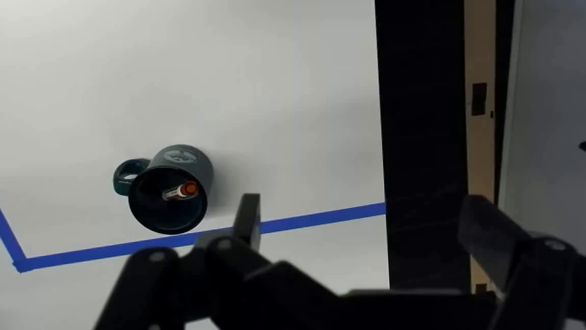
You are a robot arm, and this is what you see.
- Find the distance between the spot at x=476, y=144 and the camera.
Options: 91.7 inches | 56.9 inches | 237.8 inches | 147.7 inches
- 56.9 inches
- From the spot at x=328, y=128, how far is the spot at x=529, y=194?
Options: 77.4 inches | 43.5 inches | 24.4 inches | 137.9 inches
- 43.5 inches
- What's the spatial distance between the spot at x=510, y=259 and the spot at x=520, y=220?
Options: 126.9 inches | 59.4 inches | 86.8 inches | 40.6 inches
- 59.4 inches
